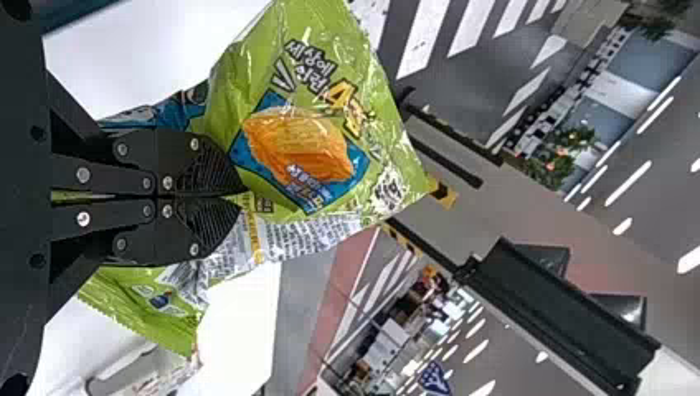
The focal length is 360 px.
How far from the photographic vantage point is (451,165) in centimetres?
238.4

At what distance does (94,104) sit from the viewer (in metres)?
0.376

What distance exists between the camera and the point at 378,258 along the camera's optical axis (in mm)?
5648

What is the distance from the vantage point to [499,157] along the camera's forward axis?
261.9 centimetres

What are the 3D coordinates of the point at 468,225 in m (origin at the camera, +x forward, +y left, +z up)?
(2.524, -0.831, -0.204)

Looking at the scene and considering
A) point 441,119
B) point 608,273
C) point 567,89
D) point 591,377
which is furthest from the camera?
point 567,89

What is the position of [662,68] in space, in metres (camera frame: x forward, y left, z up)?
(11.573, -10.191, 4.179)

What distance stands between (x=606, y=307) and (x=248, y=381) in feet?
5.132

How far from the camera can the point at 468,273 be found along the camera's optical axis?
5.525 feet

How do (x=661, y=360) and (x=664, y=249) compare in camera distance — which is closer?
(x=661, y=360)

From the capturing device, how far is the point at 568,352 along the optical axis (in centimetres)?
151.2

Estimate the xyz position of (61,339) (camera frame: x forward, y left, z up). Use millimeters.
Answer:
(544, 442, -220)

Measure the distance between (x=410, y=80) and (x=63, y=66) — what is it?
2.594 meters

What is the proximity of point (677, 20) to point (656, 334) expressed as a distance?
1345.6 cm

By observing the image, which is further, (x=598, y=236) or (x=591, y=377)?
(x=598, y=236)

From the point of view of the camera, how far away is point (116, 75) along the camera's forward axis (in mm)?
374

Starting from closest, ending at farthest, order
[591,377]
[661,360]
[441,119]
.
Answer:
1. [591,377]
2. [661,360]
3. [441,119]

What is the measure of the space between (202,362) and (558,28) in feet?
21.007

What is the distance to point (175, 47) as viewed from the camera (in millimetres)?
405

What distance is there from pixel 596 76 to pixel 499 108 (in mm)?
9599

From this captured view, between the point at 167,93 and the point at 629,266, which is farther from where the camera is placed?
the point at 629,266

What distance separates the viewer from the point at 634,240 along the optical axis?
4.927 m

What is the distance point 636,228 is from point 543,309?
4.947 m
